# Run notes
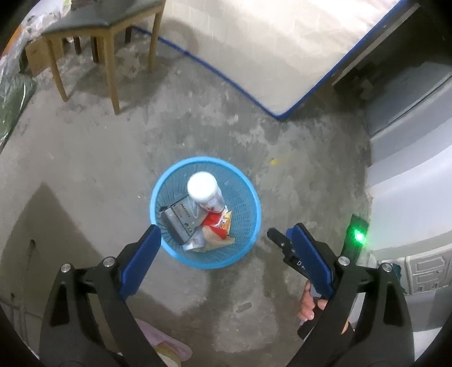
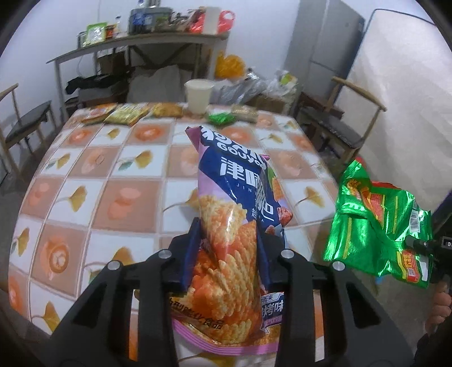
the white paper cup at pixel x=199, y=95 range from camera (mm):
409
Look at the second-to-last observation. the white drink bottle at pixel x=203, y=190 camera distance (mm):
313
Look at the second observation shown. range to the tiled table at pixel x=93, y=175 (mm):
237
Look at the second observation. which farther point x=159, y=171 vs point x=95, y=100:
point x=95, y=100
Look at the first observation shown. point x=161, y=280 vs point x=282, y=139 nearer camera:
point x=161, y=280
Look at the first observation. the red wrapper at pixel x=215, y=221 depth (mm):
472
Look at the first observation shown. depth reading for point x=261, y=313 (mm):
520
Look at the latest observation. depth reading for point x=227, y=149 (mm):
139
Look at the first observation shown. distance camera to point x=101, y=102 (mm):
563
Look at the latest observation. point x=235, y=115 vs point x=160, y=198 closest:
point x=160, y=198
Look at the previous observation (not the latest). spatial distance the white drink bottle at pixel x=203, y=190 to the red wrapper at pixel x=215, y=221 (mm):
187
